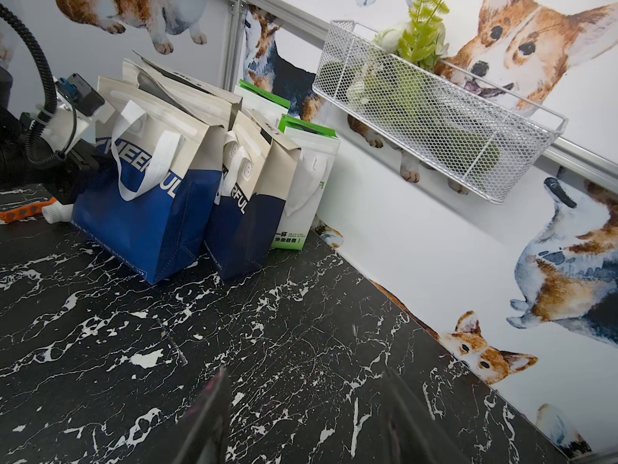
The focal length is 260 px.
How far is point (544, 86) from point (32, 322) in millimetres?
835

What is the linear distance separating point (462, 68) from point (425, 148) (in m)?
0.178

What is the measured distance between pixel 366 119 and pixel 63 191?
468mm

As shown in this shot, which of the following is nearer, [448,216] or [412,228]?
[448,216]

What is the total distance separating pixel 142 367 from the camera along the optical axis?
14.34 inches

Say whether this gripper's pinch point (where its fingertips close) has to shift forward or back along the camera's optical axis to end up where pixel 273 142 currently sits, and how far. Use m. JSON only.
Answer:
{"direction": "forward", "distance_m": 0.306}

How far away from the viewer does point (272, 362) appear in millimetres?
433

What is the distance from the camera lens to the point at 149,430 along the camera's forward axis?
12.63 inches

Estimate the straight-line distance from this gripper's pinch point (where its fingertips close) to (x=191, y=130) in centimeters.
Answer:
36.3

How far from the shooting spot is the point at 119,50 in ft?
1.916

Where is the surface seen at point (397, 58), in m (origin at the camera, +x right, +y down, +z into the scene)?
(0.136, -0.249, 0.403)

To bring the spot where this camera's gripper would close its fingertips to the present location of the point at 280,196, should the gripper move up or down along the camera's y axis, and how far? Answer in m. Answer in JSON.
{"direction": "up", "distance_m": 0.110}

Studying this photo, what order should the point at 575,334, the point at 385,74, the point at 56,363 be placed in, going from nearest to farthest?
the point at 56,363 → the point at 385,74 → the point at 575,334

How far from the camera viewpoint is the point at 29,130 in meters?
0.295

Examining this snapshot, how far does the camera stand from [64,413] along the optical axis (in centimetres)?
30.6

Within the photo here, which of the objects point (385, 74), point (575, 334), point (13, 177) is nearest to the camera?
point (13, 177)

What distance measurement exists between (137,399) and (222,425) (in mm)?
363

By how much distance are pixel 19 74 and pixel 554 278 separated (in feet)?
3.484

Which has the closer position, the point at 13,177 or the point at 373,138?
the point at 13,177

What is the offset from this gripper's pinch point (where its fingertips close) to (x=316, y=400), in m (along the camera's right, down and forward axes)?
(0.011, 0.200, 0.319)

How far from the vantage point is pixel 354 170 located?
64.6 centimetres

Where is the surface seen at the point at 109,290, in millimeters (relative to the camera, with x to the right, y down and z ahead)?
(-331, 91, 426)

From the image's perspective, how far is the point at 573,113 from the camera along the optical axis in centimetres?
40.2

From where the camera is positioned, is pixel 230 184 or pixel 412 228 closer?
pixel 230 184

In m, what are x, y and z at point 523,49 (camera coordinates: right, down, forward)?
(0.342, -0.271, 0.417)

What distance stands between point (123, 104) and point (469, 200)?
612 millimetres

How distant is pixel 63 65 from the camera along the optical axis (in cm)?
53.1
